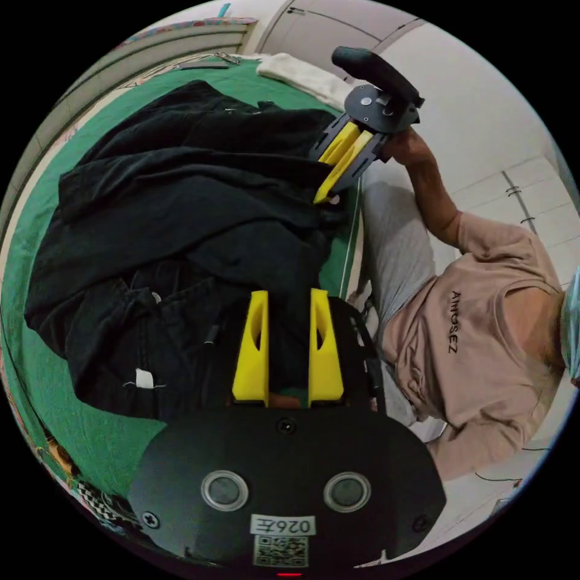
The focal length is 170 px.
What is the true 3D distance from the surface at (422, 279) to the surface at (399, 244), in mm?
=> around 71mm
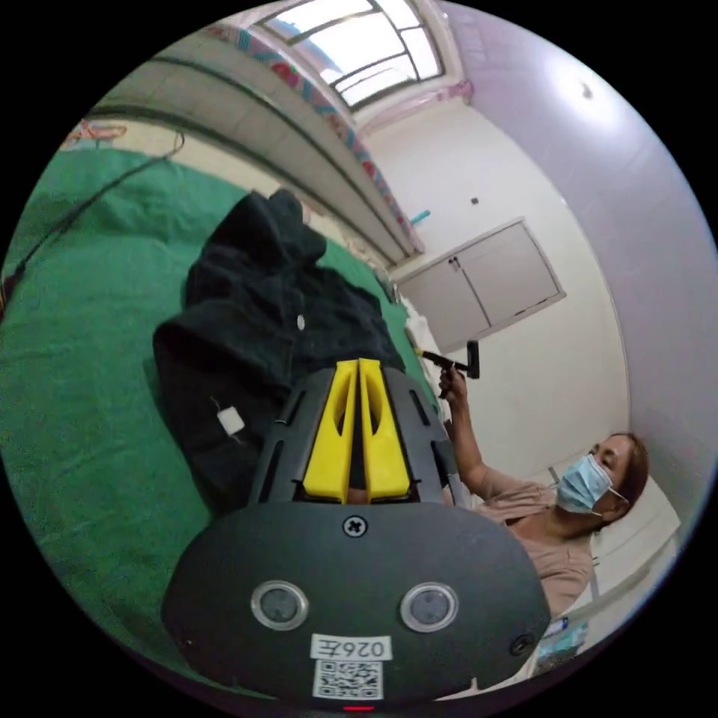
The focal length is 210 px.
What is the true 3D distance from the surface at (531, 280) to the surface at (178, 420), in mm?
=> around 2909mm
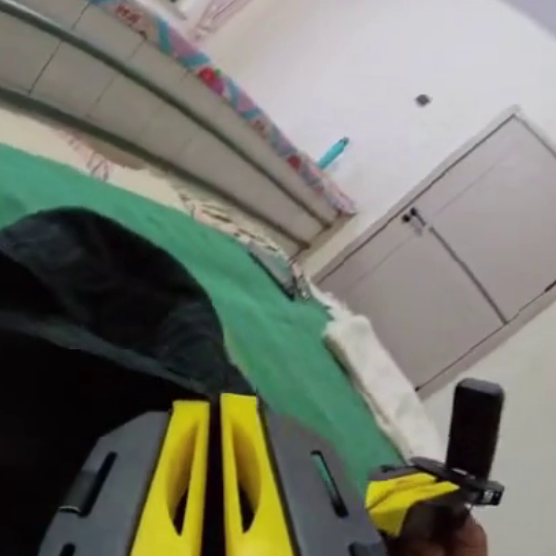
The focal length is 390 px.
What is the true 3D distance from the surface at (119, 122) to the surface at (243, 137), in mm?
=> around 560mm
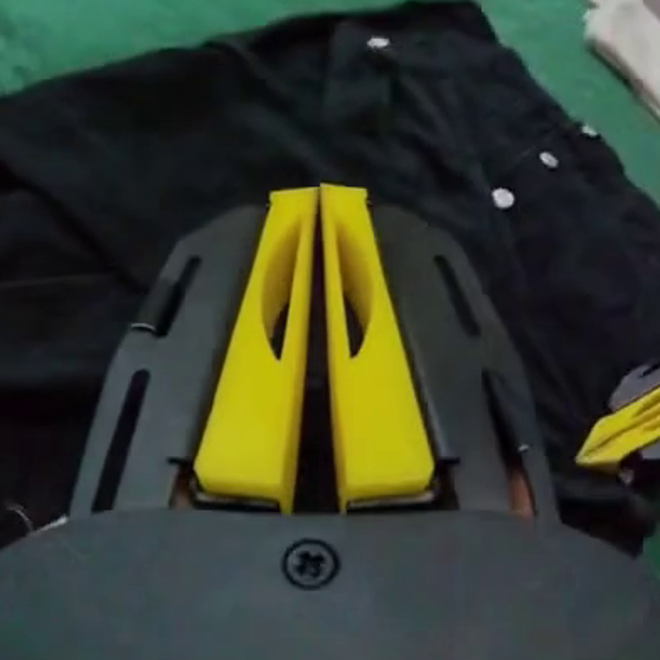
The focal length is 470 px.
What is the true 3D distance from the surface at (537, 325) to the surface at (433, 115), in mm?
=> around 189mm
